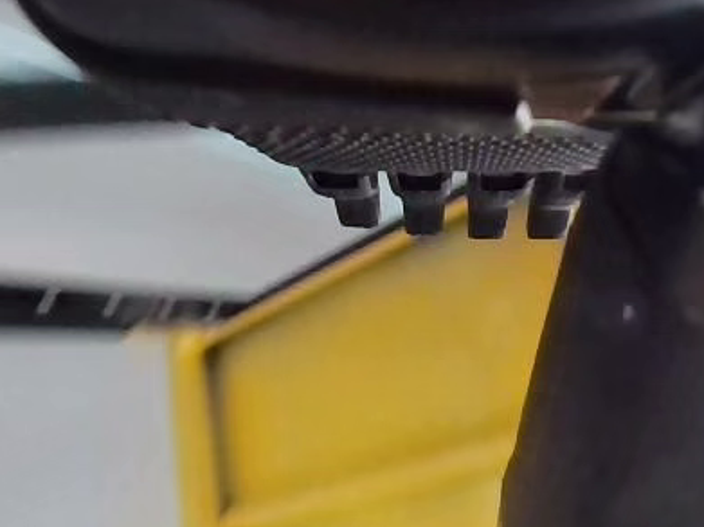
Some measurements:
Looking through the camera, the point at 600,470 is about 5.4cm away.
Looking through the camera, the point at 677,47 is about 4.1cm away.
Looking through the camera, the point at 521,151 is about 6.6cm away.
